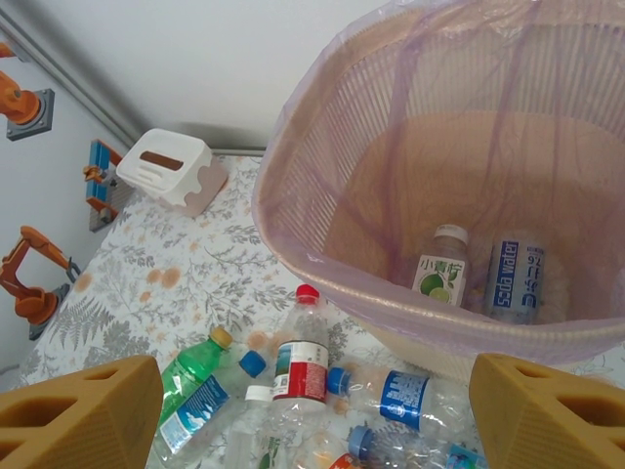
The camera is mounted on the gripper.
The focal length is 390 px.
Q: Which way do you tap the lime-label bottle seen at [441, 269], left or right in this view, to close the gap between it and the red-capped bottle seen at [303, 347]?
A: Left.
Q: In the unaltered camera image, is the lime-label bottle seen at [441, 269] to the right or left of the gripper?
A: Right.
